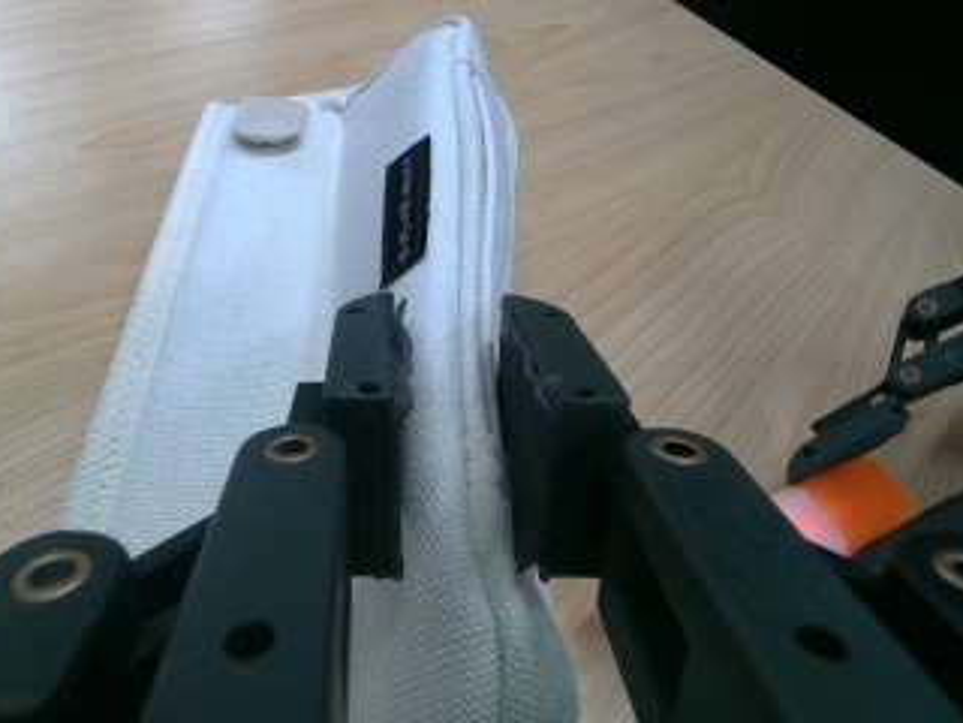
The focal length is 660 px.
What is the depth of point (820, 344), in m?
0.291
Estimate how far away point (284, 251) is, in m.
0.213
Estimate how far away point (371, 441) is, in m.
0.084
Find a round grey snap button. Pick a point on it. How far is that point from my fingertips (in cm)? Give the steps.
Where the fingertips would meet: at (464, 373), depth ≈ 11.2 cm
Round grey snap button: at (266, 122), depth ≈ 24.2 cm
Forward = object depth - fingertip depth = 24.2 - 11.2 = 13.0 cm
Right of the fingertips ≈ -6.2 cm
Down from the fingertips ≈ -9.1 cm
Total distance = √(forward² + right² + down²) = √(13.0² + (-6.2)² + (-9.1)²) = 17.0 cm
